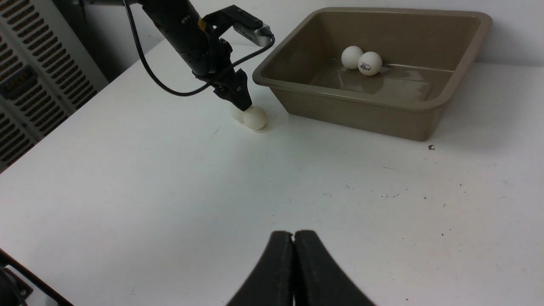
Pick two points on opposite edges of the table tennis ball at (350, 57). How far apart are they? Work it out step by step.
Physical size ≈ 4.0 cm
Opposite edges: (346, 67), (356, 46)
Apparent size = √((356 - 346)² + (67 - 46)²) = 23 px
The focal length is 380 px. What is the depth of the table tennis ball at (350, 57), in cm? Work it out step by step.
Distance = focal length × physical size / apparent size = 380 × 4.0 / 23 = 66.1 cm
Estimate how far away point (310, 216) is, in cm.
50.7
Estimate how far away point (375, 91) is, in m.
0.652
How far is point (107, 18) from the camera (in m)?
1.093
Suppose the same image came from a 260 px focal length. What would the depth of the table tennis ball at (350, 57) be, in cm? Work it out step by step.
Distance = focal length × physical size / apparent size = 260 × 4.0 / 23 = 45.2 cm
